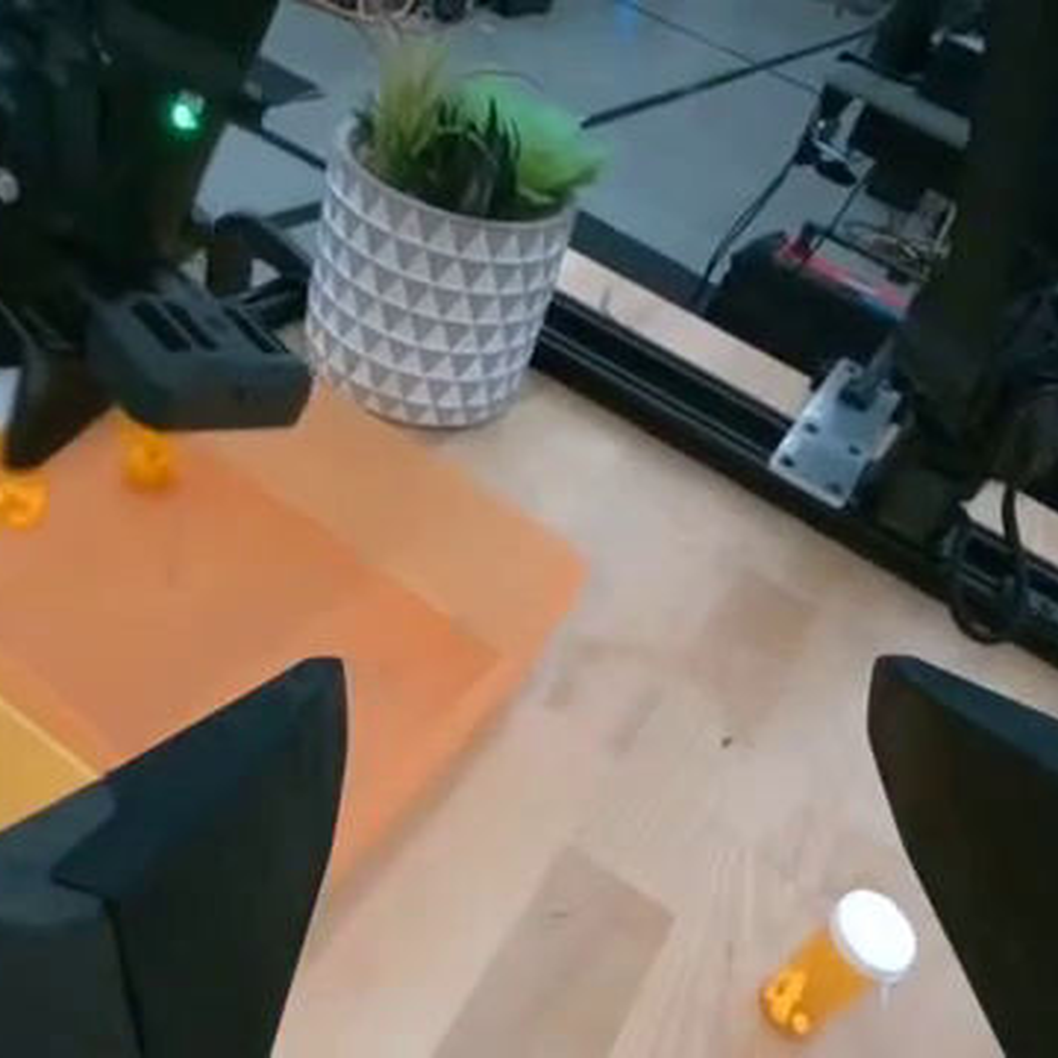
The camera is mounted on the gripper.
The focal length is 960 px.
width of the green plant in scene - 4 in
